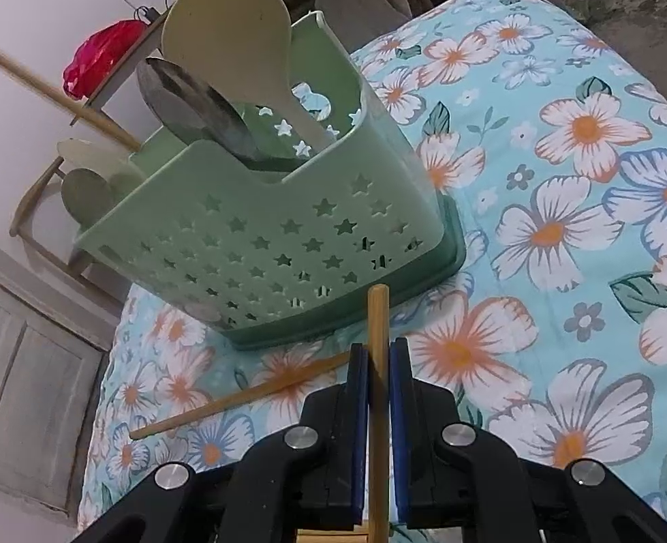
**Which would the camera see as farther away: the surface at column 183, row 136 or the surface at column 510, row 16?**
the surface at column 510, row 16

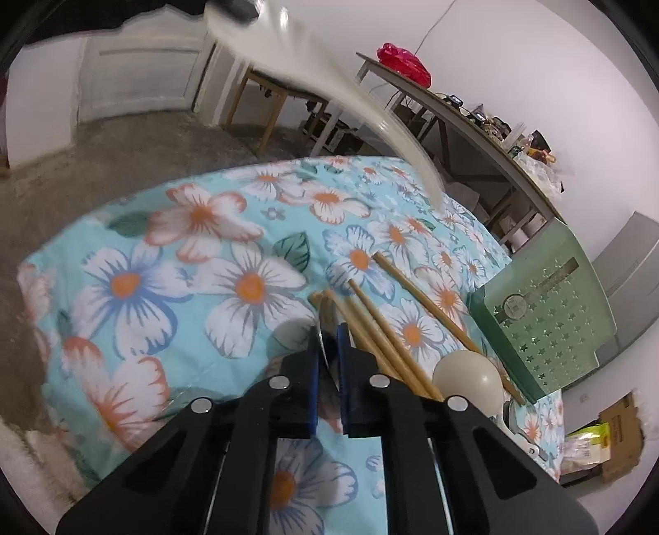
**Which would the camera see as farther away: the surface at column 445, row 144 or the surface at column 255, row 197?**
the surface at column 445, row 144

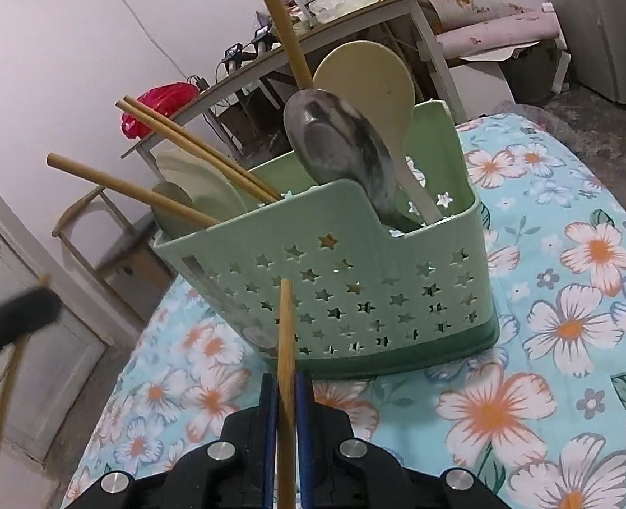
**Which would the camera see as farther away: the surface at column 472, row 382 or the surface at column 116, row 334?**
the surface at column 116, row 334

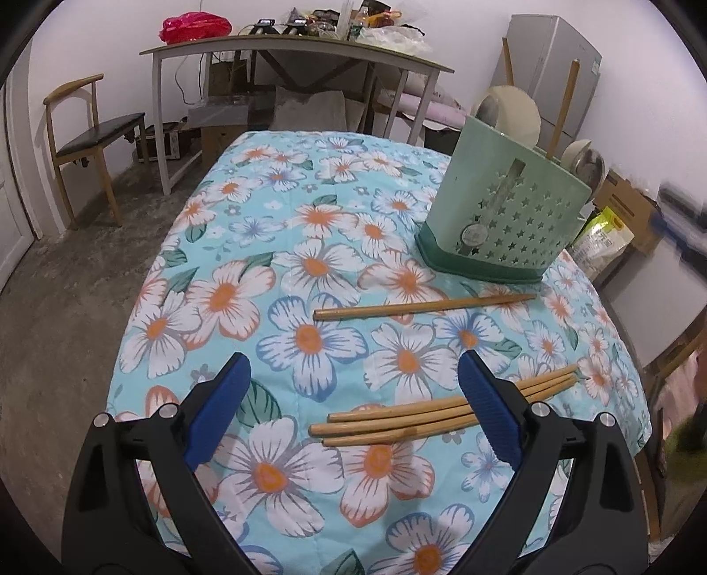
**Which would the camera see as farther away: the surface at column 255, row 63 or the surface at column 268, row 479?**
the surface at column 255, row 63

